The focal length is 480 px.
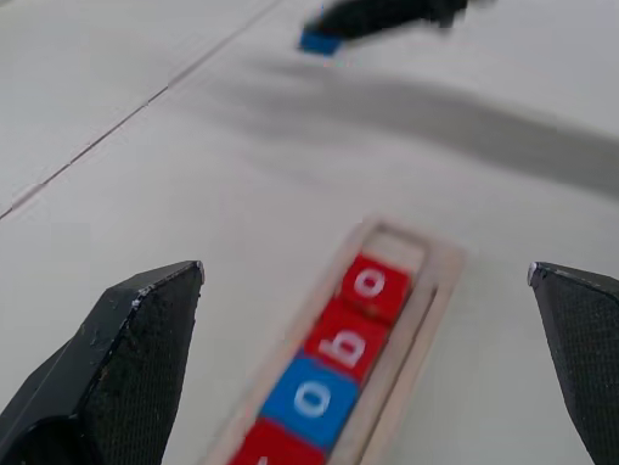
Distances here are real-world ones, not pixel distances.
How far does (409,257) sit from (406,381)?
71mm

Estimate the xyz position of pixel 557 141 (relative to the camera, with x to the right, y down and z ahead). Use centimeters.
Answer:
(17.6, -6.4, 33.5)

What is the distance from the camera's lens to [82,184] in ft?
0.927

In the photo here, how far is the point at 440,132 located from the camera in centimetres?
33.2

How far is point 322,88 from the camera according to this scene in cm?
35.8

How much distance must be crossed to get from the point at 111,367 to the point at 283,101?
11.96 inches

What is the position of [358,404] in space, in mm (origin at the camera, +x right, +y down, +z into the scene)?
(20, 72, 199)

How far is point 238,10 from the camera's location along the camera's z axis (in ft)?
1.421

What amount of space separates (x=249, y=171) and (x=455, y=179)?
0.129 meters

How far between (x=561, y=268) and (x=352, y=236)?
175 mm

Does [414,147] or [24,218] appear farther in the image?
[414,147]

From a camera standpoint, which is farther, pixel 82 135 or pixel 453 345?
pixel 82 135

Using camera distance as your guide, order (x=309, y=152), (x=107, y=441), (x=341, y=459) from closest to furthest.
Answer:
(x=107, y=441)
(x=341, y=459)
(x=309, y=152)

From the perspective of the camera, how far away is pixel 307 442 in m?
0.183

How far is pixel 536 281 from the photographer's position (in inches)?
3.89

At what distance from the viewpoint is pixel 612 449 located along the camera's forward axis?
7.1 cm

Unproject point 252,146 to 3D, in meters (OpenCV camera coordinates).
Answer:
(-0.037, -0.055, 0.312)

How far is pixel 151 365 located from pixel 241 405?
136mm

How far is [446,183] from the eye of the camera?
11.78 inches

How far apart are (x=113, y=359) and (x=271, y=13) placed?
1.387 ft

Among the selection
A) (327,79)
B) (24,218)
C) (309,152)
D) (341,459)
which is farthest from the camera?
(327,79)

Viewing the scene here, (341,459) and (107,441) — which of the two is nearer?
(107,441)

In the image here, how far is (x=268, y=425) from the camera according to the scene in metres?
0.187
